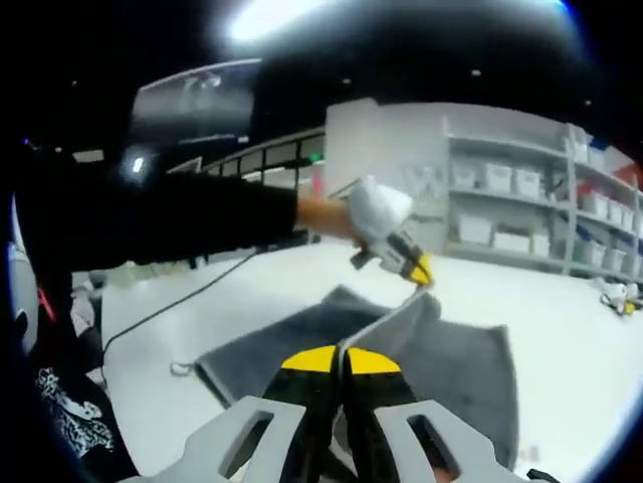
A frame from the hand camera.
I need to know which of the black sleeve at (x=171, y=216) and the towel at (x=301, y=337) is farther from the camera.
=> towel
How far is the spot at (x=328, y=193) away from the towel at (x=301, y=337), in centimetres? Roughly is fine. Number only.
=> 290
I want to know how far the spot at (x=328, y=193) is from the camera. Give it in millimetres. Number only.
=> 3033
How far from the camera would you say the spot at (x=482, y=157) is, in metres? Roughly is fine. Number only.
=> 1.96
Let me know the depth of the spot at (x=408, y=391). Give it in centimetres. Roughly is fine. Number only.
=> 7
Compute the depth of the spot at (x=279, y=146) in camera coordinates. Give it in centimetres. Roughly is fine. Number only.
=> 399
